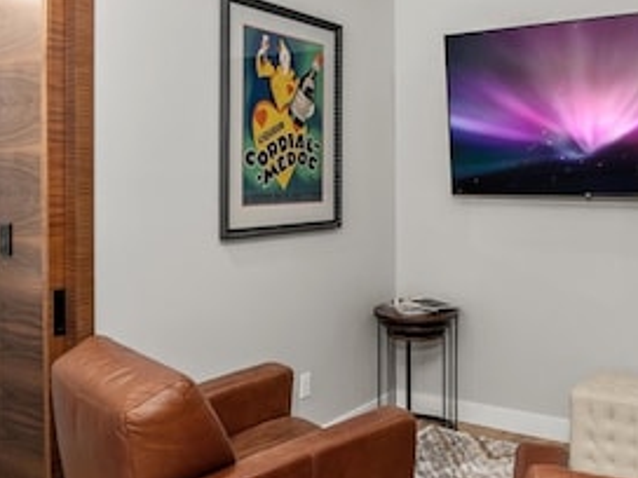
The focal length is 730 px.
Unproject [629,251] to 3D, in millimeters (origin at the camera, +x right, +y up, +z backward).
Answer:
(1517, -58, -3489)

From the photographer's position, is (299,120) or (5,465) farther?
(299,120)

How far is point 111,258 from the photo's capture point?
8.87 feet

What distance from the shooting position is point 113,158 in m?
2.68

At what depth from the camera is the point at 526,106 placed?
142 inches

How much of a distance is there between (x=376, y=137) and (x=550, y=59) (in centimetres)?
105

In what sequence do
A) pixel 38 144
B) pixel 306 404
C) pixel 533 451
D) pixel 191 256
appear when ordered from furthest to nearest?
pixel 306 404 → pixel 191 256 → pixel 38 144 → pixel 533 451

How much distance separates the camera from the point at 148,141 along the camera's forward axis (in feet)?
9.22

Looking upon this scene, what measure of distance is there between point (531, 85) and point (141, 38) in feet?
6.29

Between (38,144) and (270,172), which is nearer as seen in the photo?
(38,144)

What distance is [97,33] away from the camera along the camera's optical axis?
2574 mm

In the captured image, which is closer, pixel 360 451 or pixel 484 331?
pixel 360 451

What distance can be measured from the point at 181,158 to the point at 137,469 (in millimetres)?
1442

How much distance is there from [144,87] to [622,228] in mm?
2322

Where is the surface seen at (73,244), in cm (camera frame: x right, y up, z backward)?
(-82, -1, -255)

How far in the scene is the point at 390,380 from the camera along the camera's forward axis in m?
4.30

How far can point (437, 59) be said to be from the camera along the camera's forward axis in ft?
13.2

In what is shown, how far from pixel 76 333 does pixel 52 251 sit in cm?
29

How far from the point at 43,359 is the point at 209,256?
2.64ft

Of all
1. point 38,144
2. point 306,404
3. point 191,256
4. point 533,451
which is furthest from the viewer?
point 306,404

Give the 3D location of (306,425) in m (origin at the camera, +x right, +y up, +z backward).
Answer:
(-0.04, -0.66, -2.73)

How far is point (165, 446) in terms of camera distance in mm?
1810

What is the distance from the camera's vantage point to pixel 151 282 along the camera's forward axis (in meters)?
2.87
